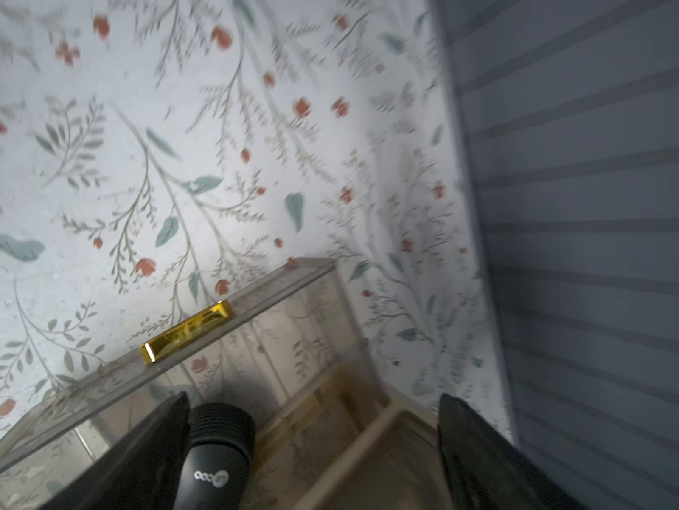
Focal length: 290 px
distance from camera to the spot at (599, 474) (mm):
422
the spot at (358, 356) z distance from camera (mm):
285
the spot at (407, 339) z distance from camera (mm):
320
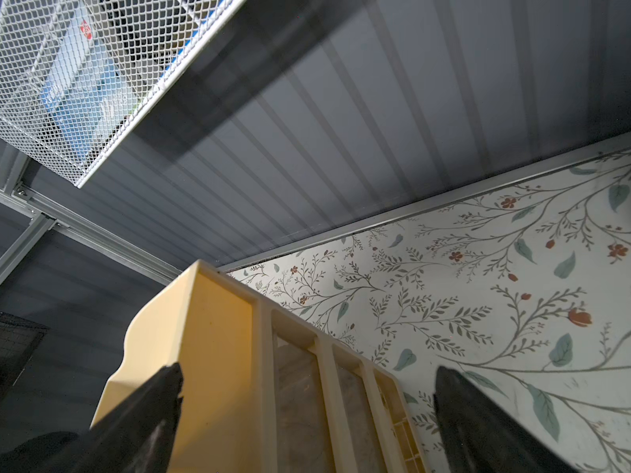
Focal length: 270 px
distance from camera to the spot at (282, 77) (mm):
345
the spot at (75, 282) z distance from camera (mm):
684
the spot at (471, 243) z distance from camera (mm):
353
